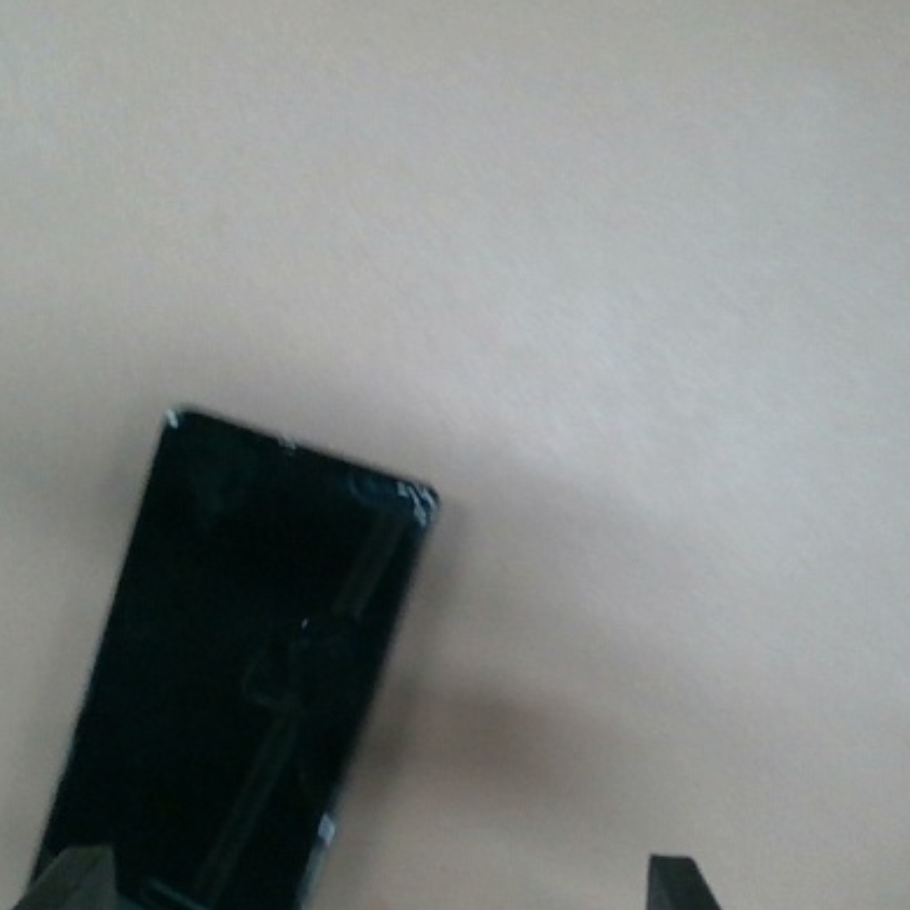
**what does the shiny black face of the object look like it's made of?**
it looks like glass or glossy plastic.

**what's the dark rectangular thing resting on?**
it's lying on a plain, pale greyish-beige surface.

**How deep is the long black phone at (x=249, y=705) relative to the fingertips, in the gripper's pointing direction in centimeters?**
6.1 centimetres.

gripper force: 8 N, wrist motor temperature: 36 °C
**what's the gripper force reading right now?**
8 N

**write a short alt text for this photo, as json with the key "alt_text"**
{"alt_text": "a shiny black phone with worn corners lying on a plain pale surface, with gripper tips at the bottom edge"}

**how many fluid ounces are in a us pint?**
16 fluid ounces

